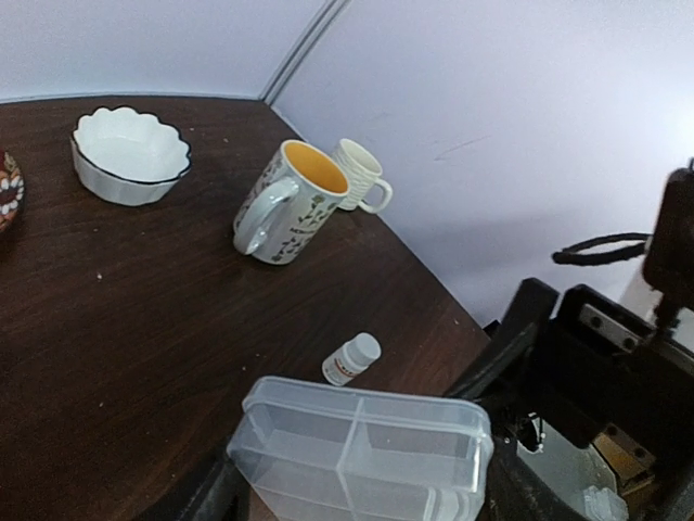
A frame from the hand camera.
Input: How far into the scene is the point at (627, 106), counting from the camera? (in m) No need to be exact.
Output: Roughly 0.48 m from the viewpoint.
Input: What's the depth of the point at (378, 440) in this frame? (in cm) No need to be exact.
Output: Around 7 cm.
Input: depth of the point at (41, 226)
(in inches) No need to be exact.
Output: About 9 in from the camera.
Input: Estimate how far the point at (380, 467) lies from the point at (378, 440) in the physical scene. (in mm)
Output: Estimated: 7 mm.
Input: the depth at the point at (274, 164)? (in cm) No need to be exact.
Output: Roughly 35 cm from the viewpoint.
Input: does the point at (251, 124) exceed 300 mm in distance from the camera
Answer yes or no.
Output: Yes.
